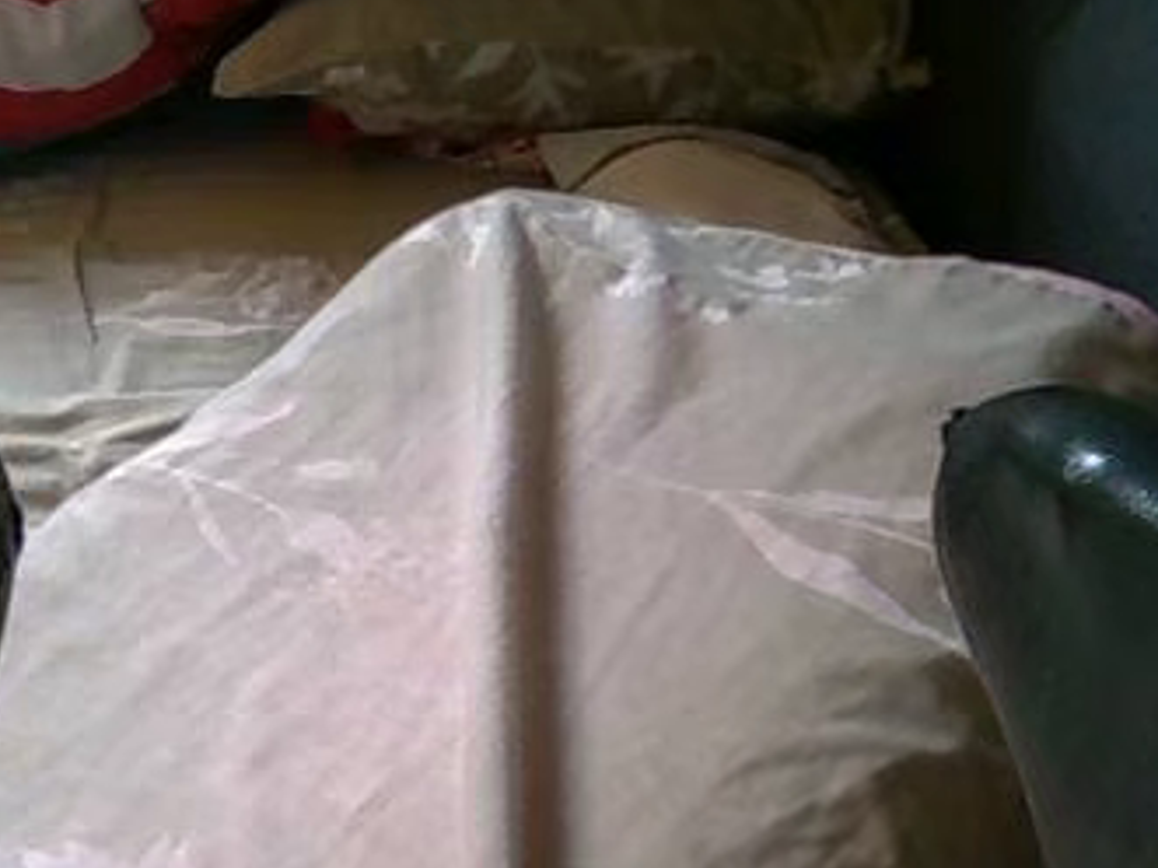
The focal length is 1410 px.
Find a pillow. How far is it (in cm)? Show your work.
Pixel: (774, 26)
Edges: (234, 48), (908, 19)
Size in pixels = sqrt((908 - 234)**2 + (48 - 19)**2) = 675 px
True size ~ 40.1 cm
Depth = focal length * true size / size in pixels = 1410 * 40.1 / 675 = 83.8 cm
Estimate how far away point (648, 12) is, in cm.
82.1
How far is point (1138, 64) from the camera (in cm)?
60.2
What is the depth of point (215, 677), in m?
0.432
